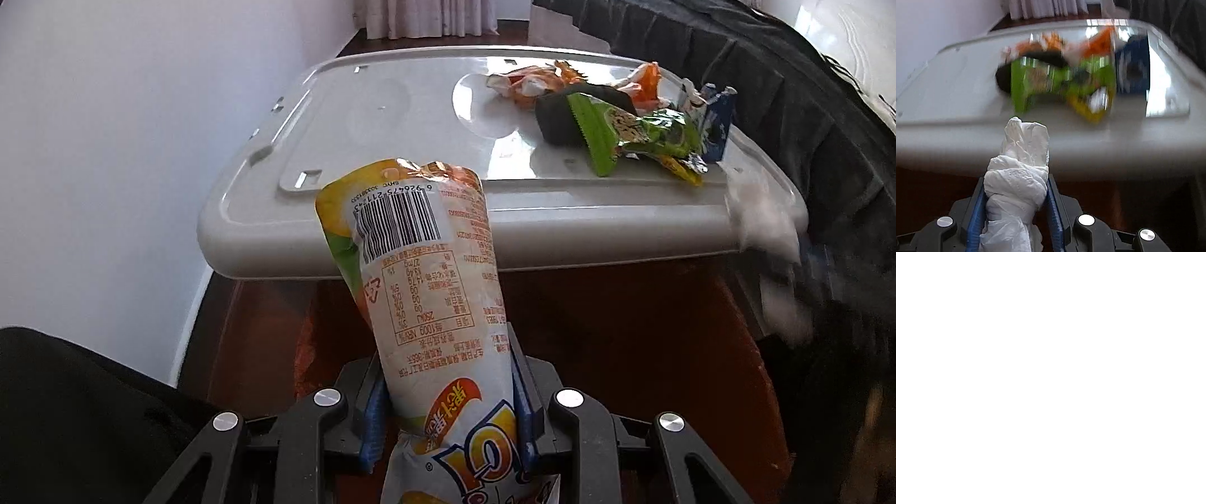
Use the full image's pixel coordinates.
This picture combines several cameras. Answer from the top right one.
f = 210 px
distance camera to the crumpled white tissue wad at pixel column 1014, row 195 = 0.094 metres
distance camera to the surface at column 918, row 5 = 0.708 metres
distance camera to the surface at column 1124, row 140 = 0.206 metres
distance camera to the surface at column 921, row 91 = 0.362 metres
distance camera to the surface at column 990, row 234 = 0.083 metres
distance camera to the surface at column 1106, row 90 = 0.240 metres
